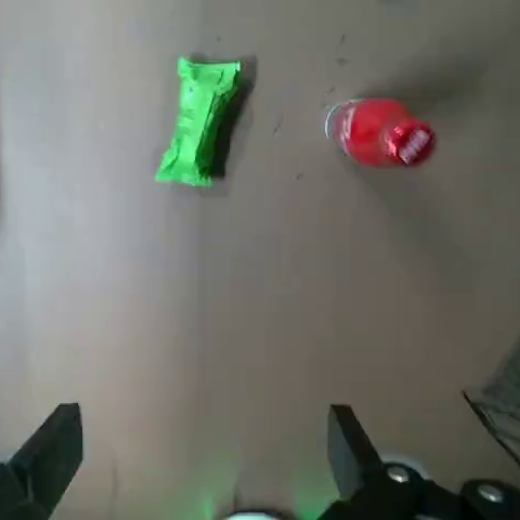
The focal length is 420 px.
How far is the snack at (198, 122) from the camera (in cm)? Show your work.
True span ~ 11.8 cm
Endpoints: (186, 184), (210, 62)
Span in pixels = sqrt((210 - 186)**2 + (184 - 62)**2) = 124 px
Distance = focal length * true span / span in pixels = 420 * 11.8 / 124 = 40.0 cm
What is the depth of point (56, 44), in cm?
41.3
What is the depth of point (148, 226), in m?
0.476
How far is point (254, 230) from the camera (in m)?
0.469
